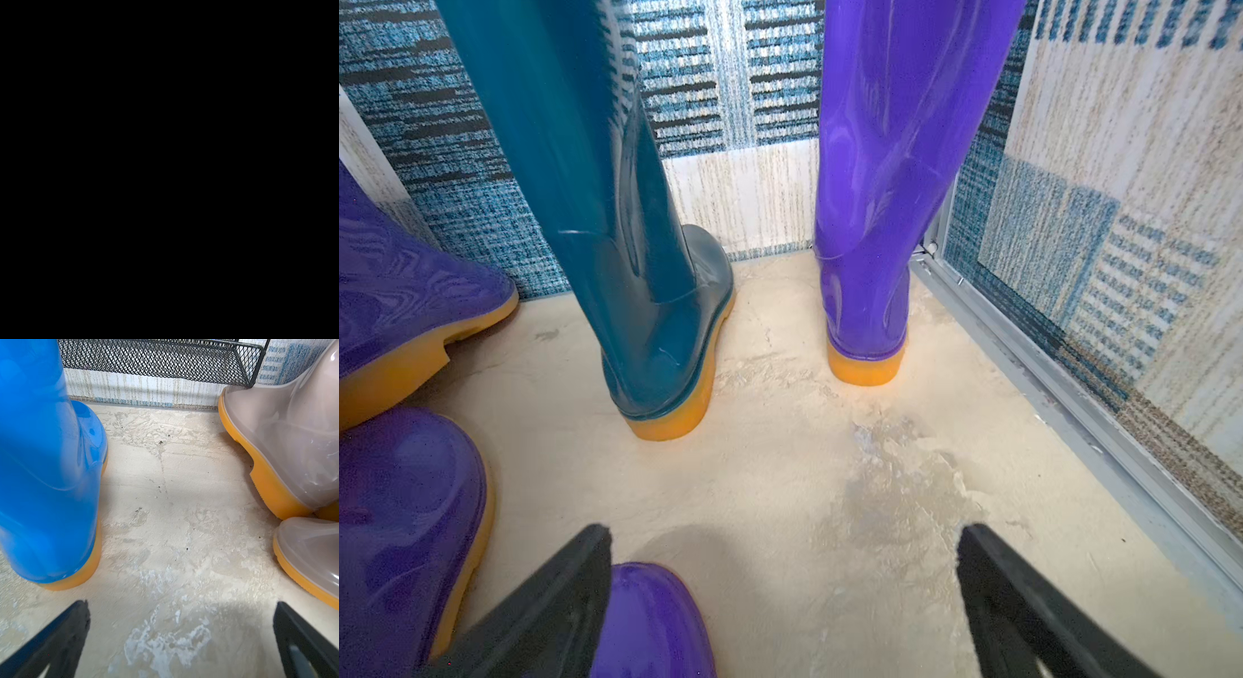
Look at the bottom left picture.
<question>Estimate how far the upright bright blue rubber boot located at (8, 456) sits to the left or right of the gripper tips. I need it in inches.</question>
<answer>2.8 in to the left</answer>
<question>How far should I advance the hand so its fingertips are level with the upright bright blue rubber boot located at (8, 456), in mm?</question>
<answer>14 mm</answer>
